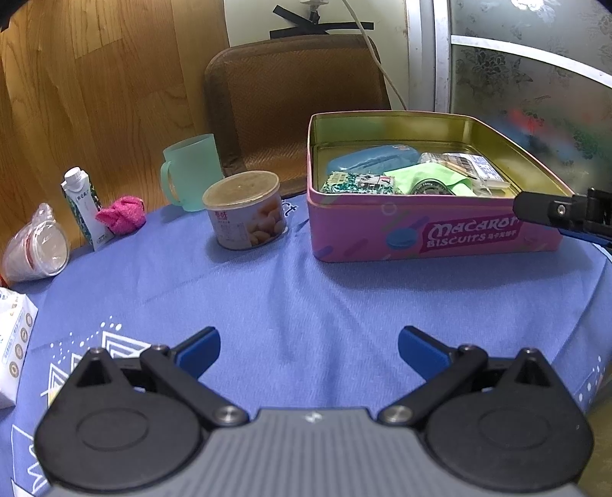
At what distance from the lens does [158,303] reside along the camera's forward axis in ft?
0.812

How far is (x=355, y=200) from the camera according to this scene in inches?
8.70

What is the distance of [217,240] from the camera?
31.7cm

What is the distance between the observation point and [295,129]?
1.599 feet

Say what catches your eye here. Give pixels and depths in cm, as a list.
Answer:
- snack can [245, 214]: 27.2 cm
- small drink carton [82, 208]: 32.0 cm
- tablecloth [306, 298]: 23.2 cm
- pale green mug [189, 172]: 36.2 cm

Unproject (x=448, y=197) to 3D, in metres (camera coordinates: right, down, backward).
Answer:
(0.111, -0.053, -0.211)

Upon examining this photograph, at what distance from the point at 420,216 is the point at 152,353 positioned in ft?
0.707

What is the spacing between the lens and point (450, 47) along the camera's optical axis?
17.99 inches

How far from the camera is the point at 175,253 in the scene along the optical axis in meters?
0.310

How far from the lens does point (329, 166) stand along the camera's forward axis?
359 millimetres

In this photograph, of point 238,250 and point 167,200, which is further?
point 167,200

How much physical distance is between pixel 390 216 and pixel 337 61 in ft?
1.347

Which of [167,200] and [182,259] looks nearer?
[182,259]

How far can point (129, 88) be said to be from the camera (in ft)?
1.096

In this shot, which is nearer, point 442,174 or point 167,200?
point 442,174

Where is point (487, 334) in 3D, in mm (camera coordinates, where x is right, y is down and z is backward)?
(138, 58, -191)

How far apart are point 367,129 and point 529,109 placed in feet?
1.137

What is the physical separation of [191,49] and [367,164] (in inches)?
14.20
